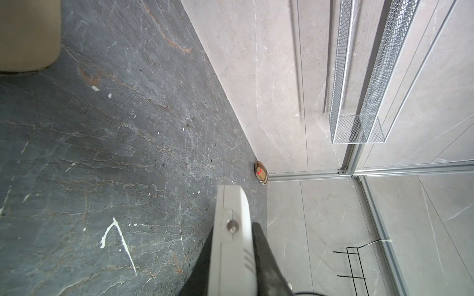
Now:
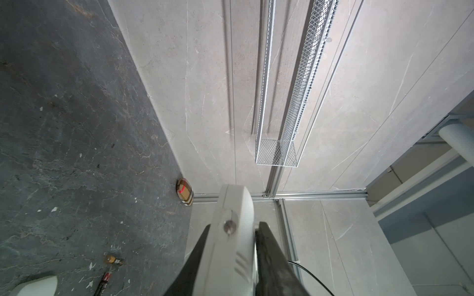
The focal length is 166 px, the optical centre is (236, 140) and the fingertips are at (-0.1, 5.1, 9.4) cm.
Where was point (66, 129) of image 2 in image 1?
[194, 139]
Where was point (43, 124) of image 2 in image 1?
[186, 139]
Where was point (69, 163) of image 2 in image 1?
[199, 161]
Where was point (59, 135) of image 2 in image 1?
[192, 144]
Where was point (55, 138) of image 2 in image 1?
[191, 147]
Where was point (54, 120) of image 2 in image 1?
[189, 134]
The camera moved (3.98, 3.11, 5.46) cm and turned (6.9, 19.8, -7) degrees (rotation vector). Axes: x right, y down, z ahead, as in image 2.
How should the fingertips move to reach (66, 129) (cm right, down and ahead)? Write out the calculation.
In image 1: (194, 139)
Lens distortion: small
Without the rotation = (194, 139) rotated by (-6.9, -19.8, 7) degrees = (123, 151)
Disparity in x = 123 - 66 = 57 px
Pixels from centre = 123 - 236 = -113 px
Depth = (focal length · move right - pixels from centre · move ahead) / disparity = (166 · 3.98 - (-113) · 5.46) / 57 = (660.68 - (-616.98)) / 57 = 1277.66 / 57 = 22.4 cm
Right of the camera = (x - centre x) · depth / focal length = (66 - 236) · 22.4 / 166 = -22.9 cm
Down from the camera = (y - centre y) · depth / focal length = (129 - 140) · 22.4 / 166 = -1.5 cm
Offset = (right, down, depth) - fingertips = (-22.9, -1.5, 22.4) - (-0.1, 5.1, 9.4) = (-22.8, -6.6, 13.0) cm
Would the fingertips close on that exact spot? no
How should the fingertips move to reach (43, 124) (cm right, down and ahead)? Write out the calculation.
In image 1: (186, 139)
Lens distortion: small
Without the rotation = (186, 139) rotated by (-6.9, -19.8, 7) degrees = (112, 150)
Disparity in x = 112 - 43 = 69 px
Pixels from centre = 112 - 236 = -124 px
Depth = (focal length · move right - pixels from centre · move ahead) / disparity = (166 · 3.98 - (-124) · 5.46) / 69 = (660.68 - (-677.04)) / 69 = 1337.72 / 69 = 19.4 cm
Right of the camera ≈ -22.7 cm
Down from the camera ≈ -1.7 cm
Offset = (right, down, depth) - fingertips = (-22.7, -1.7, 19.4) - (-0.1, 5.1, 9.4) = (-22.6, -6.8, 10.0) cm
Would the fingertips close on that exact spot? no
